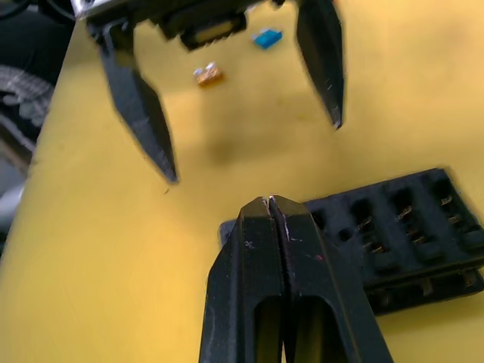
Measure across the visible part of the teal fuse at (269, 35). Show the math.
Actual span ~ 2.0 cm
Edge pixels: (255, 44), (279, 30)
Span in pixels = sqrt((279 - 255)**2 + (44 - 30)**2) = 28 px
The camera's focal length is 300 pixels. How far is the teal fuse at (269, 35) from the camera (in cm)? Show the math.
Distance from the camera = focal length * actual span / span in pixels = 300 * 2.0 / 28 = 21.4 cm
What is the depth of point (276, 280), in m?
0.06
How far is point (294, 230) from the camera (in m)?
0.07
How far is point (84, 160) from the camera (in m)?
0.19
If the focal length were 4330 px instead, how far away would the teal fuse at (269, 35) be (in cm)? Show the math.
Distance from the camera = focal length * actual span / span in pixels = 4330 * 2.0 / 28 = 309.3 cm
